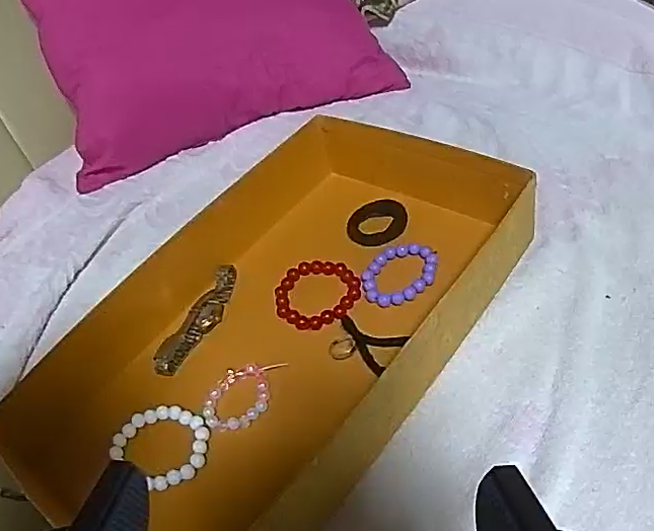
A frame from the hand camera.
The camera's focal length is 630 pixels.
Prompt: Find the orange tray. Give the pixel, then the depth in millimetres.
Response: 459,323, 382 millimeters

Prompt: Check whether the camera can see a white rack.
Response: no

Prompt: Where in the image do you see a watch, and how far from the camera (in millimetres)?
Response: 199,320, 445 millimeters

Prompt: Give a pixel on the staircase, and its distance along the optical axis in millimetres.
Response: no staircase in view

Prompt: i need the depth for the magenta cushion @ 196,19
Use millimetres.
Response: around 635 millimeters

